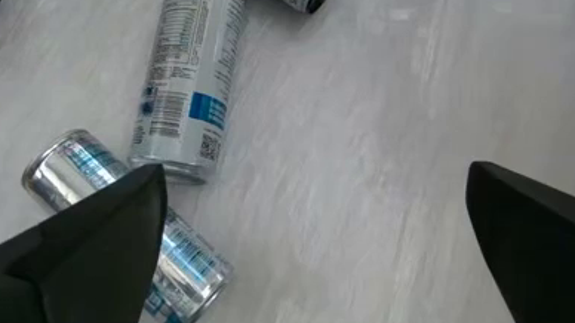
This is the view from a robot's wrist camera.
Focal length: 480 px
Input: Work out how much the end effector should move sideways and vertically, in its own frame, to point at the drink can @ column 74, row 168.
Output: left 13.0cm / down 7.9cm
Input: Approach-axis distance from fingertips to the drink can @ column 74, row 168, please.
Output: 16.8cm
